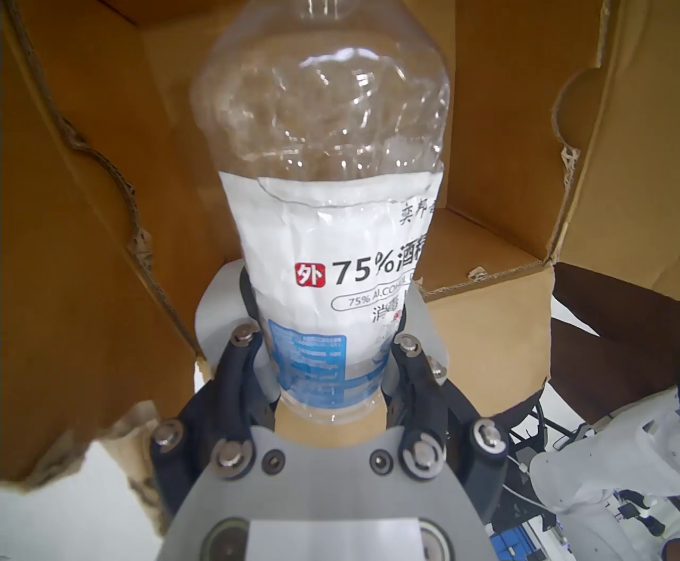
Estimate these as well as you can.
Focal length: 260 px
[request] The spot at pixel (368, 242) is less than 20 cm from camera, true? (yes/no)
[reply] yes
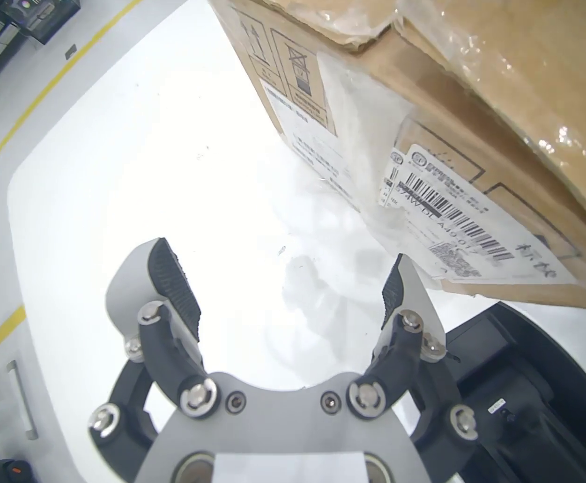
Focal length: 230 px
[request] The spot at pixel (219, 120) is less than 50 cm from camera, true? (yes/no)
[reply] yes
